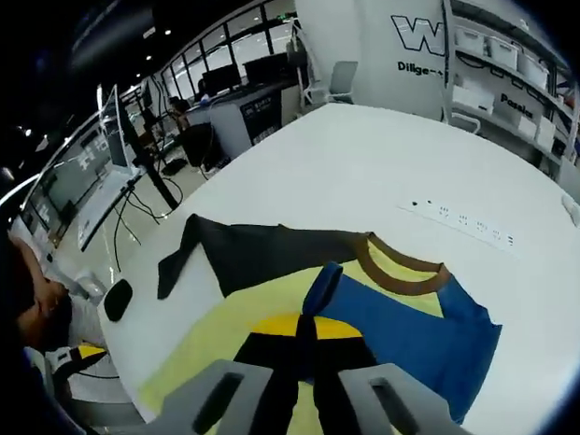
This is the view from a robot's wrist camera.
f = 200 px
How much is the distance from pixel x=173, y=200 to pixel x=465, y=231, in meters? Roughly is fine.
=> 0.87
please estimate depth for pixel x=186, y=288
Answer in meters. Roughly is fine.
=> 0.27
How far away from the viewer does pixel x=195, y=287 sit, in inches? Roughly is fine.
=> 11
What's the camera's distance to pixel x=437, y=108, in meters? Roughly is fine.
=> 1.50
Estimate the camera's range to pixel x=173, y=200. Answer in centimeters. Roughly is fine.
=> 66
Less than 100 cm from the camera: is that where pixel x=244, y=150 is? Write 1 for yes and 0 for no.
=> 0
